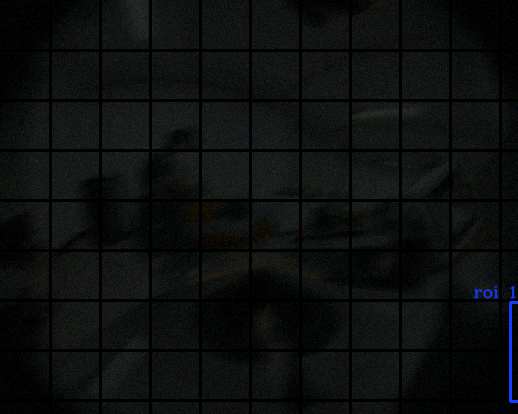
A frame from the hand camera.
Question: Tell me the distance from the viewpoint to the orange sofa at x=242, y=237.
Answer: ~1.77 metres

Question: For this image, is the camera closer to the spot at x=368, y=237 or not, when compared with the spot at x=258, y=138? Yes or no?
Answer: yes

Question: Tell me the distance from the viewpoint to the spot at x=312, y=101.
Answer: ~1.94 metres

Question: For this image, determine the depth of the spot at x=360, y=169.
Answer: ~3.99 metres

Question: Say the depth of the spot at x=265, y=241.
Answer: ~2.22 metres

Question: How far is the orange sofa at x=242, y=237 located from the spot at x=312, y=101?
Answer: ~2.95 metres

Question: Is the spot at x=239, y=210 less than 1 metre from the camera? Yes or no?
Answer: no

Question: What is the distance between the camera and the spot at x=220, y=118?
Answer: ~1.75 metres

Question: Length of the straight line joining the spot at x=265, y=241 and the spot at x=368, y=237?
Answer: ~2.21 metres

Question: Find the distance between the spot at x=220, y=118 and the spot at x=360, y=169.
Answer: ~5.15 metres

